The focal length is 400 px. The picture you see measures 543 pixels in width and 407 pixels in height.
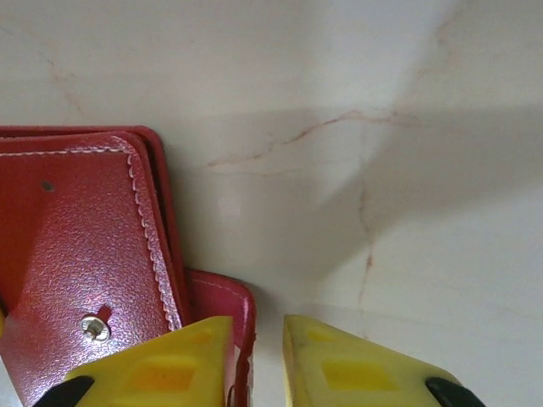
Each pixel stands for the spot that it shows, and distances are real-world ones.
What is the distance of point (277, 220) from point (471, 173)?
4.2 cm

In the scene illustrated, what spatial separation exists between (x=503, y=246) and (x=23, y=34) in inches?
4.58

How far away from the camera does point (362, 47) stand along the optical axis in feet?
0.237

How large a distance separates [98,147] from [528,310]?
9.8 cm

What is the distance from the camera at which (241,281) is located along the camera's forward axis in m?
0.105

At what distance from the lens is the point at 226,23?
76mm

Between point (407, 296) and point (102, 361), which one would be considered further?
point (407, 296)

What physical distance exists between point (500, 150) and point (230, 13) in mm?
57

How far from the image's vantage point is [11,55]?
92 millimetres

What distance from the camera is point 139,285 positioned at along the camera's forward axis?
96mm

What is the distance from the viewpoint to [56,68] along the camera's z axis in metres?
0.090

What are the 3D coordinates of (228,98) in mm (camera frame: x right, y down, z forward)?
(-9, -22, 83)

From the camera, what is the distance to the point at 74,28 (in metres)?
0.084

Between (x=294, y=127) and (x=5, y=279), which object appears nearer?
(x=294, y=127)

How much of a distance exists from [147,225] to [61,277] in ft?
0.115

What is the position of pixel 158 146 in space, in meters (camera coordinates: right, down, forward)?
(-0.026, -0.013, 0.089)

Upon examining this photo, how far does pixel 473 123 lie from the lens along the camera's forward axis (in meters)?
0.073

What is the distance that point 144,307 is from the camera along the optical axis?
9.9cm

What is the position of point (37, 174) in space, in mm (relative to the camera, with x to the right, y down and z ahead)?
(-54, -7, 88)
